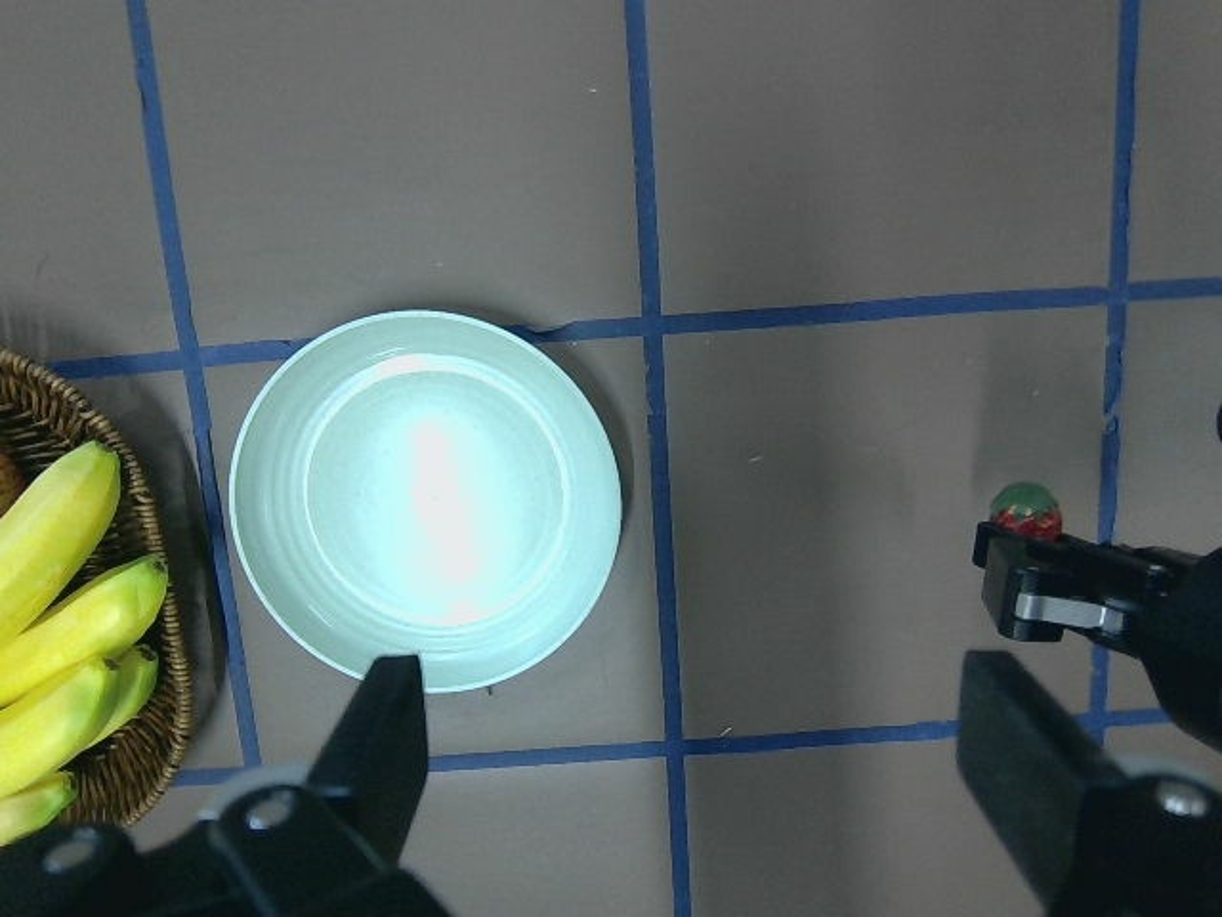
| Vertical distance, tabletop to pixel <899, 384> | 0.0 centimeters |
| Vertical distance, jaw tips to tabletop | 31.1 centimeters |
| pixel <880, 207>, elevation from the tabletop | 0.0 centimeters |
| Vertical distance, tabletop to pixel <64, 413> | 2.4 centimeters |
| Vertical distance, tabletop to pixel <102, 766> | 1.7 centimeters |
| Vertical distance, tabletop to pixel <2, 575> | 7.8 centimeters |
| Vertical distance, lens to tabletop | 46.0 centimeters |
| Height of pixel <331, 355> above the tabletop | 1.9 centimeters |
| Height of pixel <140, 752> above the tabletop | 2.2 centimeters |
